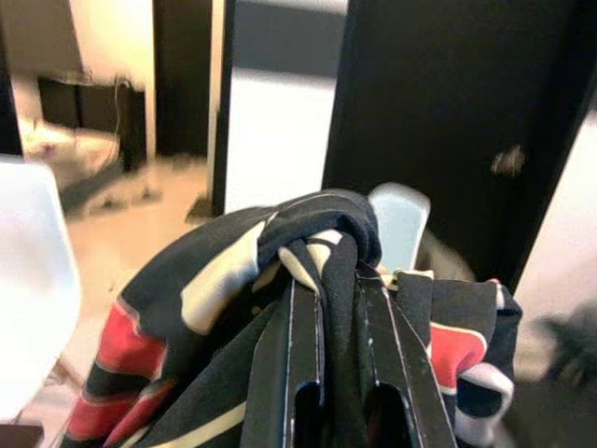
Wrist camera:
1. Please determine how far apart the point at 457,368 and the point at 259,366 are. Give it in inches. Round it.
2in
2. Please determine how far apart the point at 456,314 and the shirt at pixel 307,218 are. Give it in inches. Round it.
2in
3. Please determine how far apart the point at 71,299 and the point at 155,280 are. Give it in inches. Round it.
35in
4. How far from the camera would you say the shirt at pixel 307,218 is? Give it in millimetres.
101mm
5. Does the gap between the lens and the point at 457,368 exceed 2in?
yes
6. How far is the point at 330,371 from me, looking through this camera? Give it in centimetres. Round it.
7cm
